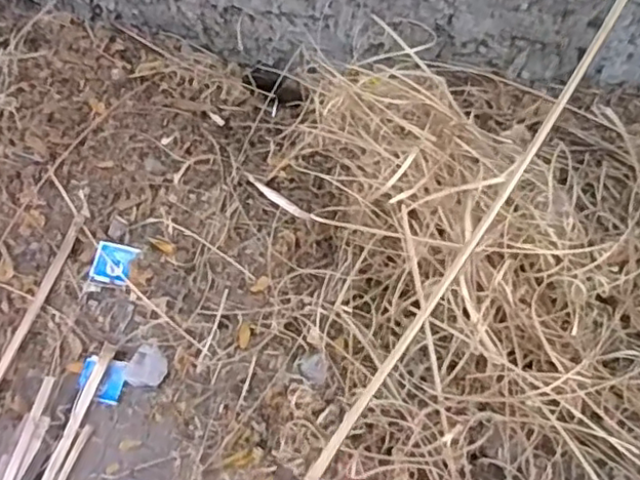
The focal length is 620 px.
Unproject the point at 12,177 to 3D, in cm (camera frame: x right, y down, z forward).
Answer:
(-47.9, -9.7, 97.8)

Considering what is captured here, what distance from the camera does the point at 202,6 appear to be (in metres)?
1.020

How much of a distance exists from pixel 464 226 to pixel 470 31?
34.7 centimetres

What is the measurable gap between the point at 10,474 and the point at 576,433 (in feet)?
2.427

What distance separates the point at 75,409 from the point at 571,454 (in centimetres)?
66.1

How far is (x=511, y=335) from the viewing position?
2.679 feet

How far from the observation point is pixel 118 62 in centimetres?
106.6

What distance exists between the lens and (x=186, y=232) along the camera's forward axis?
946 mm

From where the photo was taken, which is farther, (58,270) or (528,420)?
(58,270)

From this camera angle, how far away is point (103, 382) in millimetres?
878

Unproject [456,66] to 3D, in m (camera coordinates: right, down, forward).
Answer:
(0.228, -0.289, 1.018)

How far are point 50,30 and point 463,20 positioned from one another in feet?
2.256

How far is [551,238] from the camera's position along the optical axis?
2.675ft

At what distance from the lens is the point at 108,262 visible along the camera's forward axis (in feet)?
3.065

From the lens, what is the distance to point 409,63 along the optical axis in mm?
1012

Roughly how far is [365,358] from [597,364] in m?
0.307

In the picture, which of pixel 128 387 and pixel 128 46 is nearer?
pixel 128 387

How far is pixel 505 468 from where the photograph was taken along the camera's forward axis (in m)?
0.780

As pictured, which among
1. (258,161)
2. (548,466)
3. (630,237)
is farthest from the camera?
(258,161)

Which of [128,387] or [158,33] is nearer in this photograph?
[128,387]

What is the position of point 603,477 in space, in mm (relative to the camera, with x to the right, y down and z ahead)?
(357, 299, 771)

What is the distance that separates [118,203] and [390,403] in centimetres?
50.9

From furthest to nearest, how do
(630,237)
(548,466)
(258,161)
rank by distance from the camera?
(258,161) → (630,237) → (548,466)
